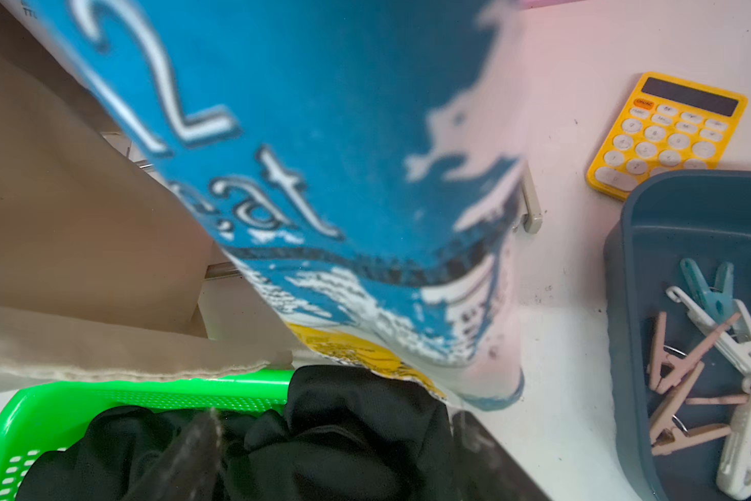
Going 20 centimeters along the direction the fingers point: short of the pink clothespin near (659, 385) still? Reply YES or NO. NO
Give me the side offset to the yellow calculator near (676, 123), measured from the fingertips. My estimate is 33.8 centimeters to the right.
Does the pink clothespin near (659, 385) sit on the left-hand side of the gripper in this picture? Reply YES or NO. NO
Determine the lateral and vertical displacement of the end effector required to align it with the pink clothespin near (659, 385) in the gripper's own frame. The gripper should go 25.1 centimeters to the right and 12.5 centimeters down.
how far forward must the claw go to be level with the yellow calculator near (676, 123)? Roughly 28.9 centimeters ahead of the tips.
